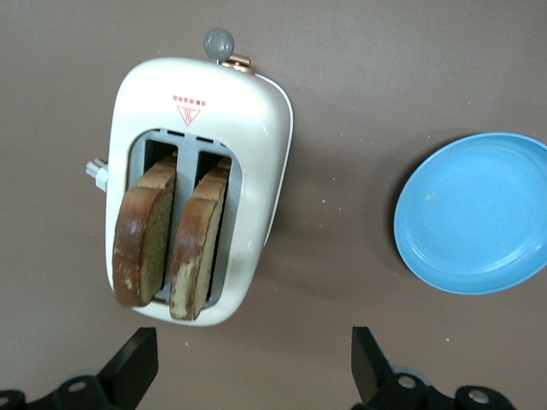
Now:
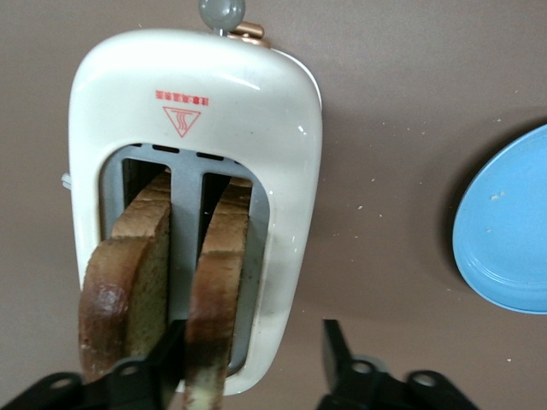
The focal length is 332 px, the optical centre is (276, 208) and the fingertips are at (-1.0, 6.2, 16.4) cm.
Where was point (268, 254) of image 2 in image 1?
[240, 210]
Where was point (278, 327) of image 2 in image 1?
[245, 270]
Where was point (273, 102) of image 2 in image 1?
[247, 105]
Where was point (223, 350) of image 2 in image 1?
[197, 254]
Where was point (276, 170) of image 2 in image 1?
[247, 150]
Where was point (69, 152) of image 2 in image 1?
[110, 135]
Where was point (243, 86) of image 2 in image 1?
[228, 95]
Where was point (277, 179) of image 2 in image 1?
[248, 156]
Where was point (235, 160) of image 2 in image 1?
[221, 142]
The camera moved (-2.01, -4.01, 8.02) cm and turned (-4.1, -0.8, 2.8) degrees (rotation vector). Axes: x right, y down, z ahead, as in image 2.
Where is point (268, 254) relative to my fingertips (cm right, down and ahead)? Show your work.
Match in image 1: (240, 210)
Lens distortion: small
Corrected for the turn = (240, 210) rotated by (4.1, 0.8, -2.8) degrees = (244, 188)
Parallax in y = 188 − 254 = -66 px
Pixels from centre = 188 − 208 = -20 px
Depth = (focal length × move down − pixels from centre × move ahead) ÷ parallax = (332 × (-4.01) − (-20) × 8.02) ÷ (-66) = (-1331.32 − (-160.4)) ÷ (-66) = -1170.92 ÷ (-66) = 17.7 cm
Right of the camera = (x − centre x) × depth ÷ focal length = (268 − 276) × 17.7 ÷ 332 = -0.4 cm
Down from the camera = (y − centre y) × depth ÷ focal length = (254 − 208) × 17.7 ÷ 332 = 2.5 cm
Offset = (right, down, depth) − fingertips = (-0.4, 2.5, 17.7) − (-1.0, 6.2, 16.4) = (0.6, -3.7, 1.3) cm
Between the fingers? no
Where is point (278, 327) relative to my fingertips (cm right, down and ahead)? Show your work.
Match in image 1: (245, 270)
Lens distortion: small
Corrected for the turn = (245, 270) rotated by (4.1, 0.8, -2.8) degrees = (252, 247)
Parallax in y = 247 − 327 = -80 px
Pixels from centre = 247 − 208 = 39 px
Depth = (focal length × move down − pixels from centre × move ahead) ÷ parallax = (332 × (-4.01) − 39 × 8.02) ÷ (-80) = (-1331.32 − 312.78) ÷ (-80) = -1644.1 ÷ (-80) = 20.6 cm
Right of the camera = (x − centre x) × depth ÷ focal length = (278 − 276) × 20.6 ÷ 332 = 0.1 cm
Down from the camera = (y − centre y) × depth ÷ focal length = (327 − 208) × 20.6 ÷ 332 = 7.4 cm
Offset = (right, down, depth) − fingertips = (0.1, 7.4, 20.6) − (-1.0, 6.2, 16.4) = (1.1, 1.2, 4.2) cm
Between the fingers? no
